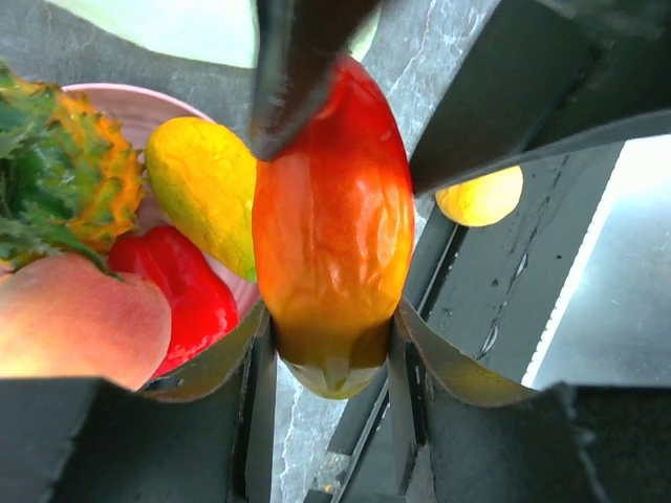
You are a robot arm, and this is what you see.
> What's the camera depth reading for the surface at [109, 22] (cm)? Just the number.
23.8
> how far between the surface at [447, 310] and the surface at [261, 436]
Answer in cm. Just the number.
27.4
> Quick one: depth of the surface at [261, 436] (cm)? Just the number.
10.4
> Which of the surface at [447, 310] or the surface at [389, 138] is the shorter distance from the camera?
surface at [389, 138]
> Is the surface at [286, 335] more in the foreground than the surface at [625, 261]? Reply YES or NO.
YES
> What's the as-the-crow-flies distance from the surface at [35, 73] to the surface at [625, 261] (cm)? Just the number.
50.7
